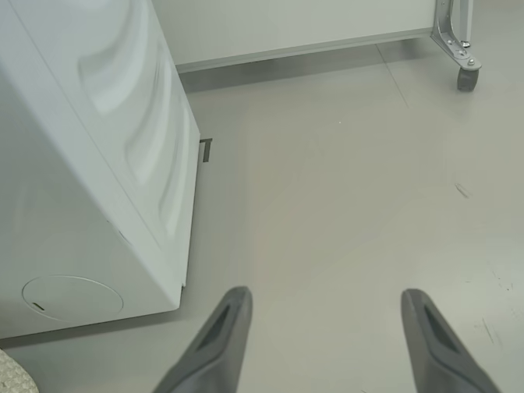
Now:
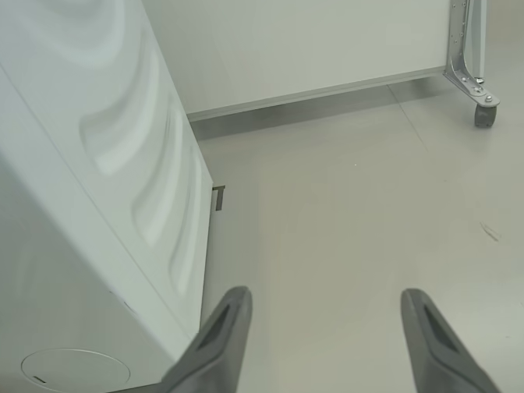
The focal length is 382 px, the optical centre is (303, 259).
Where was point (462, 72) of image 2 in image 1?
[449, 35]
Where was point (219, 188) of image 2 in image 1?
[206, 140]
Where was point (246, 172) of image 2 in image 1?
[233, 126]
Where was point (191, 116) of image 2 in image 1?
[180, 67]
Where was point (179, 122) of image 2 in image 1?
[168, 69]
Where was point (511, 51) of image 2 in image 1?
[500, 17]
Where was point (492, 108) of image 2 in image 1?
[474, 72]
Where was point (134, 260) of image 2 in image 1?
[128, 197]
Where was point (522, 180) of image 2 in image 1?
[496, 143]
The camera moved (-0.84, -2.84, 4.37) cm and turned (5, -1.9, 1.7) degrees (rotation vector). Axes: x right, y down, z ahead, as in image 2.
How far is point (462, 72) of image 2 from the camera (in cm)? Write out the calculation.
In image 1: (449, 35)
Lens distortion: small
Without the rotation = (449, 35) rotated by (-5, 1.9, -1.7) degrees = (451, 71)
Shift in x = 451 − 462 = -11 px
Pixels from centre = 451 − 303 = 148 px
Depth = (focal length × move right − pixels from centre × move ahead) ÷ shift = (382 × (-0.84) − 148 × 4.37) ÷ (-11) = (-320.88 − 646.76) ÷ (-11) = -967.64 ÷ (-11) = 88.0 cm
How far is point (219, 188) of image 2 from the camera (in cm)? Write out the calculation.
In image 1: (206, 140)
Lens distortion: small
Without the rotation = (206, 140) rotated by (-5, 1.9, -1.7) degrees = (219, 179)
Shift in y = 179 − 188 = -9 px, too small to triangulate
Estimated depth ≈ 80.7 cm
